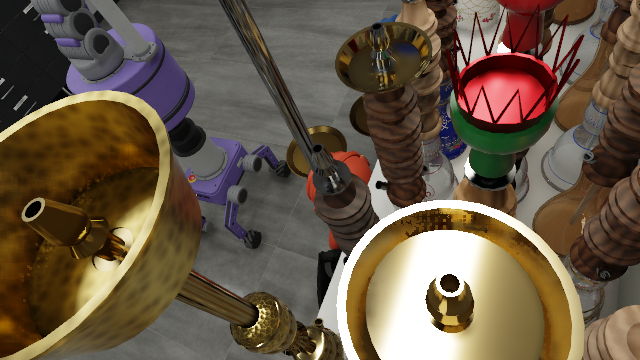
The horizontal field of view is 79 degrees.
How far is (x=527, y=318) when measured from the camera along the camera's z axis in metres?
0.235

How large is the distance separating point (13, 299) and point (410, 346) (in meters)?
0.247

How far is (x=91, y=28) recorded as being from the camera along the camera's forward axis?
47.06 inches

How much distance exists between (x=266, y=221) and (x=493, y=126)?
6.227 ft

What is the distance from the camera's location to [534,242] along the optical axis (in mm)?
242

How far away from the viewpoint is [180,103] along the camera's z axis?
4.690ft

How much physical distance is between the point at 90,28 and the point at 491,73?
4.160 feet

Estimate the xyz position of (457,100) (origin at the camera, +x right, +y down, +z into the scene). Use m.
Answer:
(0.106, -0.061, 0.301)

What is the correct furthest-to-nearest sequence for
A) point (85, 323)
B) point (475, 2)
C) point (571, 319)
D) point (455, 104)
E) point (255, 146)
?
point (255, 146) > point (475, 2) > point (455, 104) > point (571, 319) > point (85, 323)

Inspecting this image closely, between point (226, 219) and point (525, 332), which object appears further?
point (226, 219)

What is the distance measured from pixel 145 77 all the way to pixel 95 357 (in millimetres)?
1536

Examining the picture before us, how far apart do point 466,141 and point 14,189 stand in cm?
32.6

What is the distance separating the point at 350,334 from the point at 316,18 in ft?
9.621

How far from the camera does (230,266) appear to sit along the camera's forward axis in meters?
2.040

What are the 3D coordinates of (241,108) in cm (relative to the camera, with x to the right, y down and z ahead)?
(-52.5, -47.8, 261.6)

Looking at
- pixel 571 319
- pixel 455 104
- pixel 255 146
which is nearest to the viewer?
pixel 571 319

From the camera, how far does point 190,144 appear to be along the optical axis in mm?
1672

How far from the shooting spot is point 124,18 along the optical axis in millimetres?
1175

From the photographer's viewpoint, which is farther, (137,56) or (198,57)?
(198,57)

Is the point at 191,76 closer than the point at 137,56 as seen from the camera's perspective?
No

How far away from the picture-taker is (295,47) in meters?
2.780

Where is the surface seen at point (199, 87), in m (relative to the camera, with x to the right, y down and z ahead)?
(-0.877, -0.673, 2.847)

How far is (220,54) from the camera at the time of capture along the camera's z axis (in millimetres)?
2977
